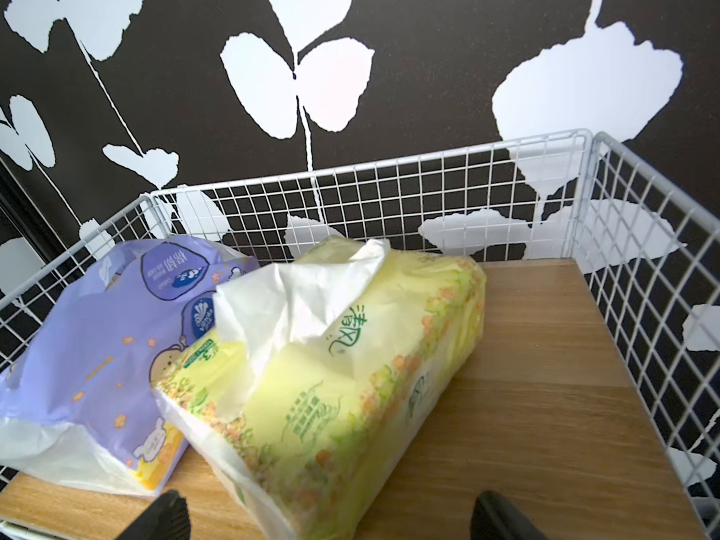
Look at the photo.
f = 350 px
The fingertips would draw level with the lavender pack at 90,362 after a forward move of 50 millimeters.
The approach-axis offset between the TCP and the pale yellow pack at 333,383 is 29 millimeters.
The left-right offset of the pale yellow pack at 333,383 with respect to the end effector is 2 millimeters to the right.
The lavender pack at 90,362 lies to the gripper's left.
